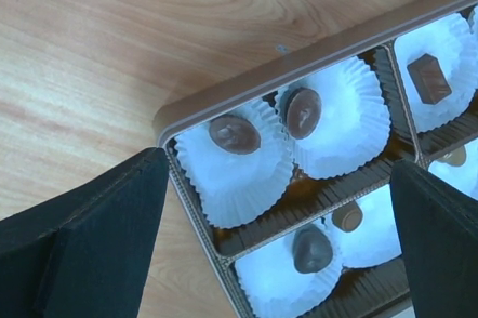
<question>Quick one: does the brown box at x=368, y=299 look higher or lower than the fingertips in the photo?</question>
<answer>lower</answer>
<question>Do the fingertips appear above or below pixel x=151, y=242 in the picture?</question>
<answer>above</answer>
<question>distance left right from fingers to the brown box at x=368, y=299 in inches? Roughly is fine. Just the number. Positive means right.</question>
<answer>3</answer>
